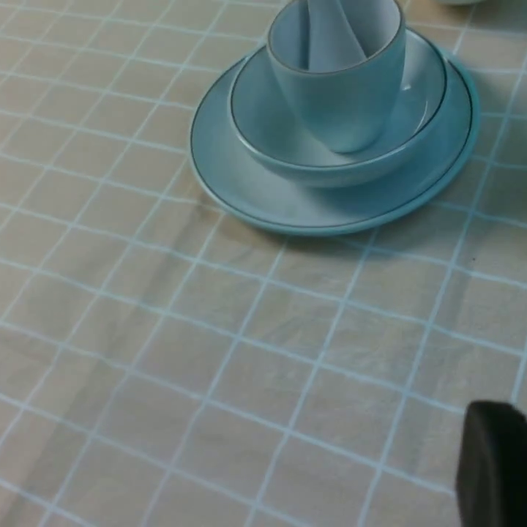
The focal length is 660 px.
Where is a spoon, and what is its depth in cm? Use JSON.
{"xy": [337, 53], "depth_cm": 38.7}
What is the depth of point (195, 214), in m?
0.42
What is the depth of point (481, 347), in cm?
33.6
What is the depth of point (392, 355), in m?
0.34
